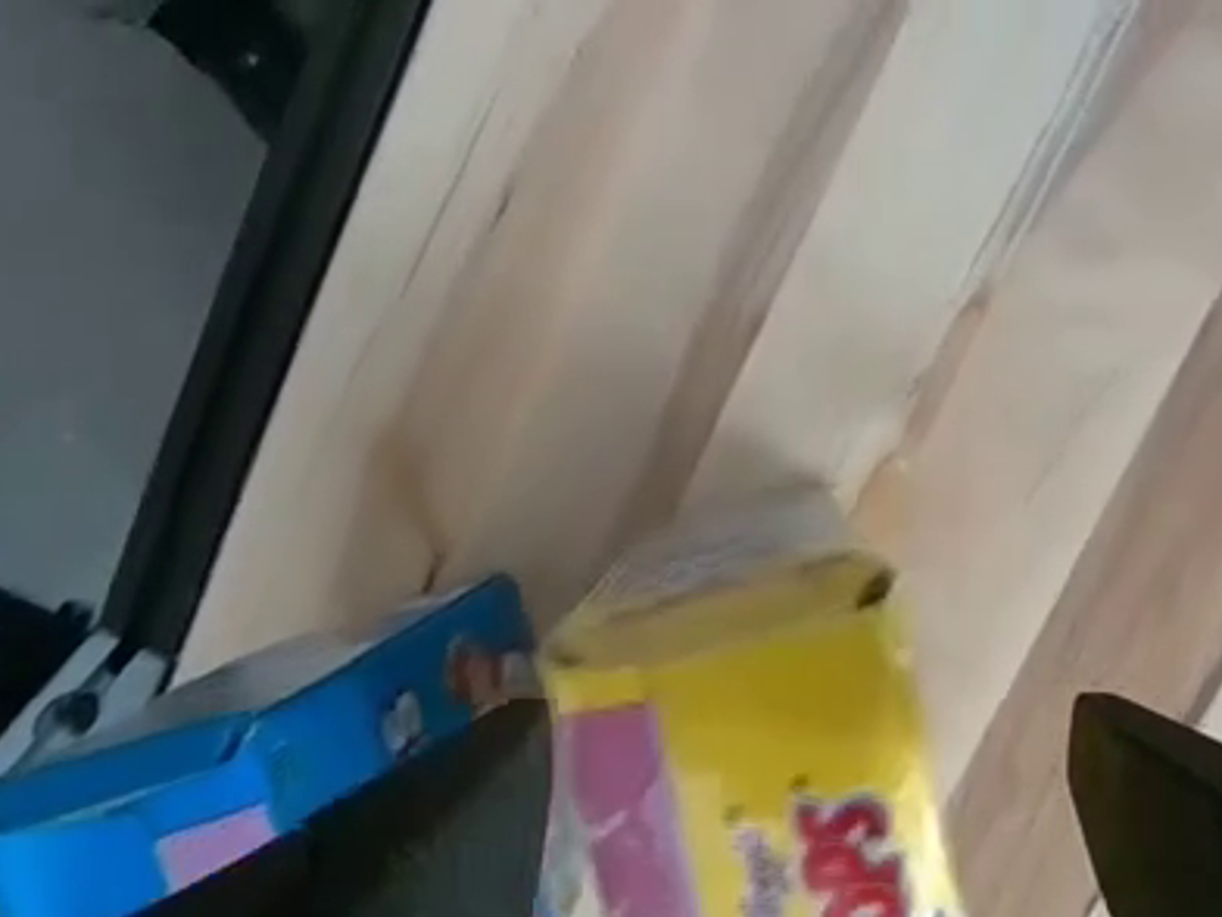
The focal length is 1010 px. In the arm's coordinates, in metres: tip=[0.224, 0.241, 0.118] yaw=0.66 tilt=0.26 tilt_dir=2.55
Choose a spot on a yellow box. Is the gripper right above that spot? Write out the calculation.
Yellow box: at (771, 843)
Where the gripper would land: (821, 729)
Error right in the image: about -0.005 m
Error up in the image: about -0.014 m
Image right, in the arm's axes = (cos(yaw), sin(yaw)) = (cos(0.66), sin(0.66)) = (0.790, 0.613)
Image up, in the arm's axes = (-sin(yaw), cos(yaw)) = (-0.613, 0.790)
Move = error right * image right + error up * image up = -0.005 * (0.790, 0.613) + (-0.014) * (-0.613, 0.790) = (0.005, -0.014) m
New position = tip + move = (0.224, 0.241) + (0.005, -0.014) = (0.229, 0.227) m
Length of the move = sqrt(0.005^2 + (-0.014)^2) = 0.015 m
Lined up (within 0.02 m)? 0.015 < 0.02, so yes
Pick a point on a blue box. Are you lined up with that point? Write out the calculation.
Blue box: at (244, 778)
Where the gripper would land: (821, 729)
Error right in the image: about -0.068 m
Error up in the image: about -0.007 m
Image right, in the arm's axes = (cos(yaw), sin(yaw)) = (cos(0.66), sin(0.66)) = (0.790, 0.613)
Image up, in the arm's axes = (-sin(yaw), cos(yaw)) = (-0.613, 0.790)
Move = error right * image right + error up * image up = -0.068 * (0.790, 0.613) + (-0.007) * (-0.613, 0.790) = (-0.049, -0.047) m
New position = tip + move = (0.224, 0.241) + (-0.049, -0.047) = (0.175, 0.194) m
Length of the move = sqrt((-0.049)^2 + (-0.047)^2) = 0.068 m
Lined up (within 0.02 m)? 0.068 >= 0.02, so no
